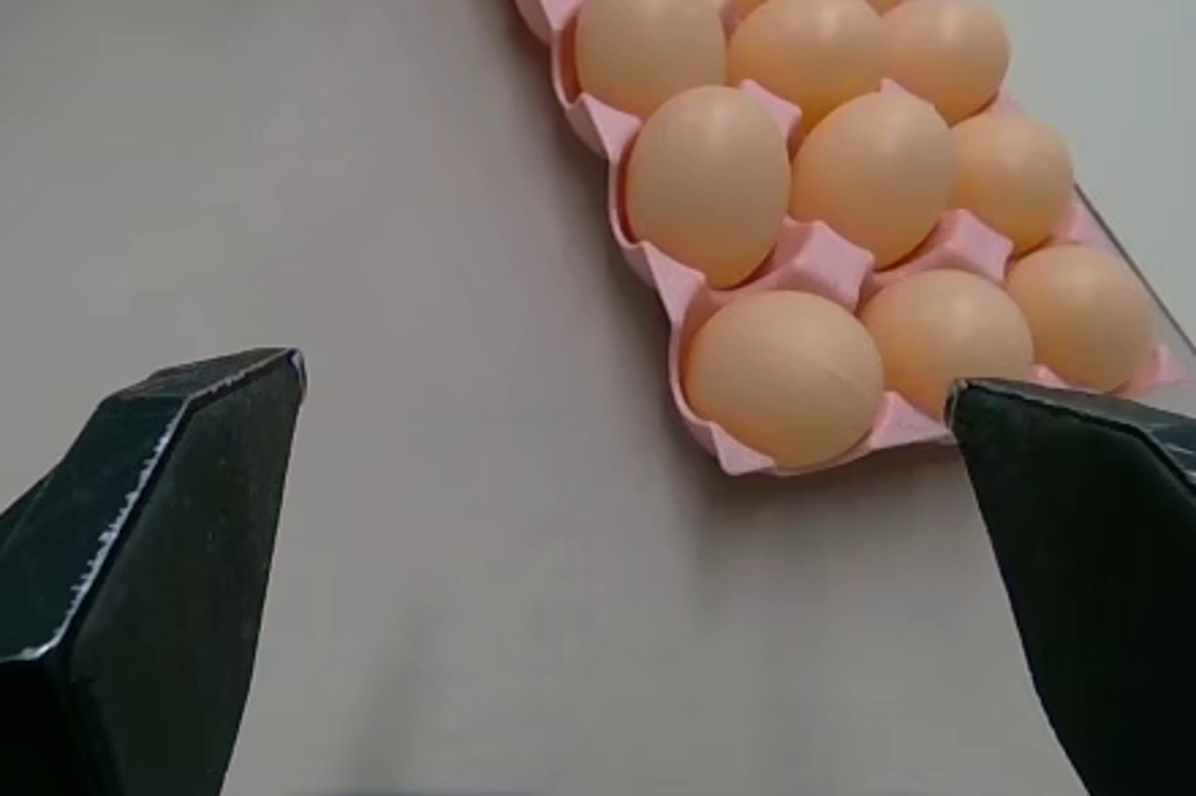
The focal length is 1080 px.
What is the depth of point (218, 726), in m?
0.078
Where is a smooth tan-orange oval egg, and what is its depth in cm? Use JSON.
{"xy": [778, 368], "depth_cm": 22.1}
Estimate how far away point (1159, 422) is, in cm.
7.6
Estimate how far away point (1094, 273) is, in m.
0.260
